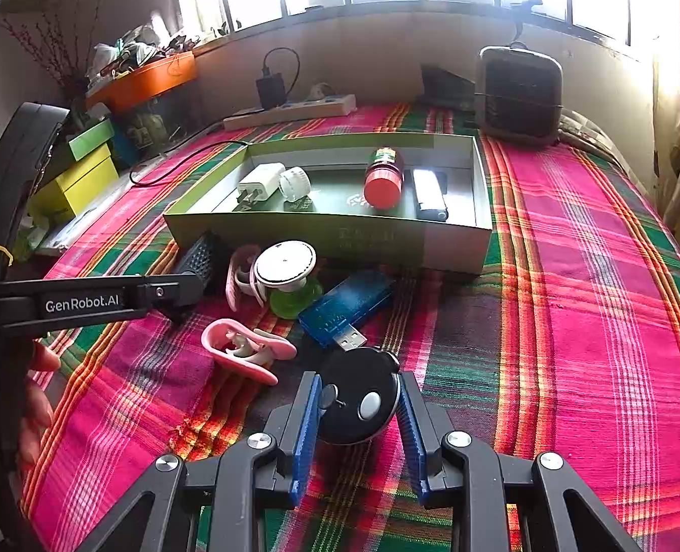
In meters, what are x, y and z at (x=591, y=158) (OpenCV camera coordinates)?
(0.356, -0.182, 0.313)

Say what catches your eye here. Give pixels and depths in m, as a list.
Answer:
- black round remote (357,402): 0.103 m
- plaid cloth (584,268): 0.166 m
- small heater (518,92): 0.292 m
- green box (458,255): 0.171 m
- blue USB stick (349,306): 0.156 m
- power strip (291,109): 0.496 m

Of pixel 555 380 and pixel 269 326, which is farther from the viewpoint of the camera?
pixel 269 326

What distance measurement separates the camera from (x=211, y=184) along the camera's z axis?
27.6 cm

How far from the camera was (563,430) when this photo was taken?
99 mm

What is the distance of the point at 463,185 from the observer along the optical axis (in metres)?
0.246

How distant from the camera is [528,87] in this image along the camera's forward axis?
28.1 cm

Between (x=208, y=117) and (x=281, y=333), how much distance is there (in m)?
0.729

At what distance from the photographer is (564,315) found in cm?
14.3

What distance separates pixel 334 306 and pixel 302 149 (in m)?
0.213

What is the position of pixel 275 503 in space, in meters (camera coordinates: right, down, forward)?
(-0.016, 0.054, 0.059)

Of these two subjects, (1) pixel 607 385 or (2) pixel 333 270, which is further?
(2) pixel 333 270

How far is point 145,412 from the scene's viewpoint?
138mm

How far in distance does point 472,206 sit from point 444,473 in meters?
0.208

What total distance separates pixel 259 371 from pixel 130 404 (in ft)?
0.304

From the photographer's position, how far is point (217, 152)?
17.39 inches

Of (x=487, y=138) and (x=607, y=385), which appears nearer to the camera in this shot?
(x=607, y=385)

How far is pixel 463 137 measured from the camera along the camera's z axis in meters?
0.248
